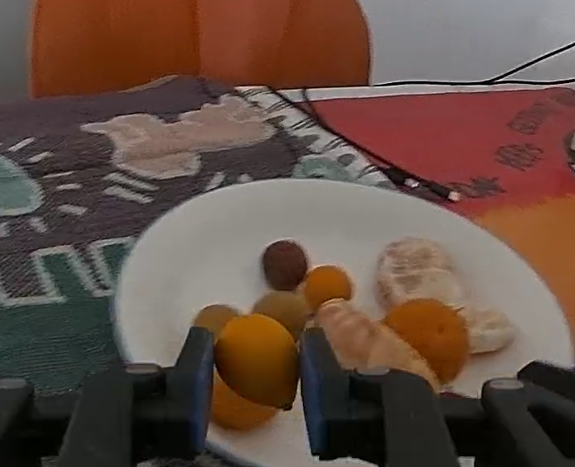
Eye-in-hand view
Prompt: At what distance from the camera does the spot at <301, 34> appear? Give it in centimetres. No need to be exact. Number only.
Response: 83

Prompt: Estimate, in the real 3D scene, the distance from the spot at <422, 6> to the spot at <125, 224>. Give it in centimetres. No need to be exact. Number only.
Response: 90

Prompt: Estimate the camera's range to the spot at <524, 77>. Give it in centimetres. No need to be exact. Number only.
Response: 92

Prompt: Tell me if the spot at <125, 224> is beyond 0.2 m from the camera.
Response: yes

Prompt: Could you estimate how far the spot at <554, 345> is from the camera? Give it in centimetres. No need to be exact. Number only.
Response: 26

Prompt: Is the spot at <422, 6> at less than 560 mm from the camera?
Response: no

